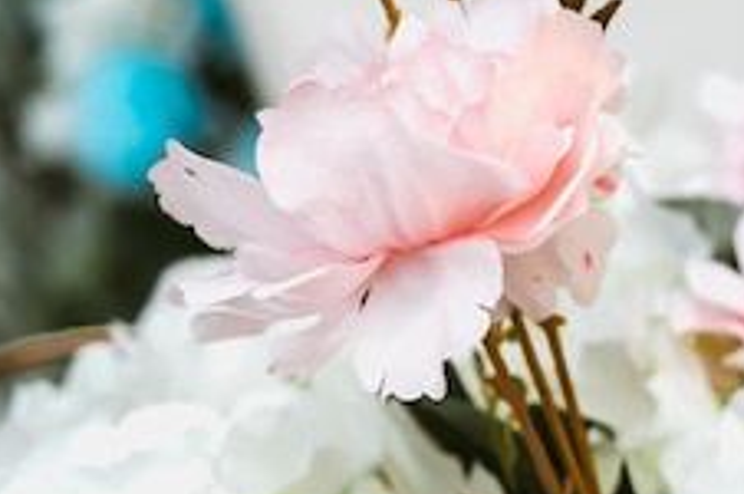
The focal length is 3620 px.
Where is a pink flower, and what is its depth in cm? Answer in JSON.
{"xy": [416, 189], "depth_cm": 75.8}
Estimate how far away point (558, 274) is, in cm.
78.7
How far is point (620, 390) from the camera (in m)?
0.892
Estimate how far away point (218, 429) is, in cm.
88.8
